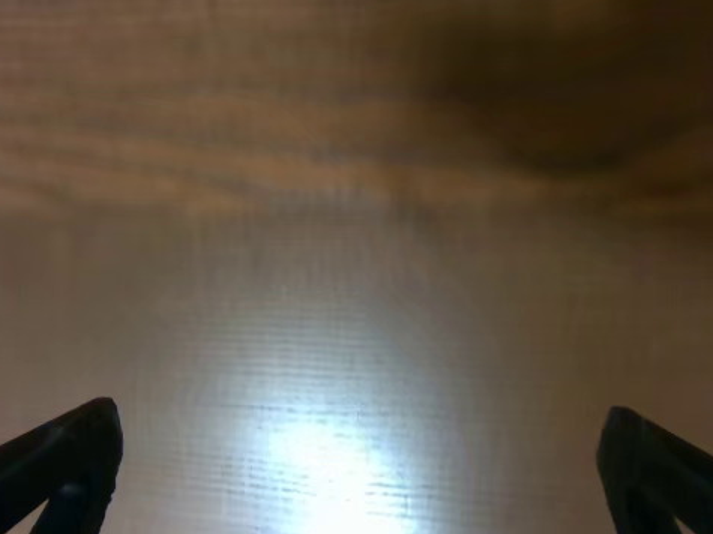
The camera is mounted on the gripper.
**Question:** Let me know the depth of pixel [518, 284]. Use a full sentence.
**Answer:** The range from the camera to pixel [518, 284] is 7.8 inches.

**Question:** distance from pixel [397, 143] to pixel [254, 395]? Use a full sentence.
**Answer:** From pixel [397, 143] to pixel [254, 395] it is 5.0 inches.

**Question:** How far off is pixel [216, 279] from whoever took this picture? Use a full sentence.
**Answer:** Pixel [216, 279] sits 8.6 inches from the camera.

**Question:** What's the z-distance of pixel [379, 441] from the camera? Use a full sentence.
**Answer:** Pixel [379, 441] has a depth from the camera of 8.4 inches.

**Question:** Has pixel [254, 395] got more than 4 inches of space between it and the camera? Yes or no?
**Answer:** Yes

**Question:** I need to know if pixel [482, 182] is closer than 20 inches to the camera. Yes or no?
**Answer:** Yes

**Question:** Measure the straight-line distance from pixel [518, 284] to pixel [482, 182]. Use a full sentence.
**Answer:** The real-world distance between pixel [518, 284] and pixel [482, 182] is approximately 1.7 inches.

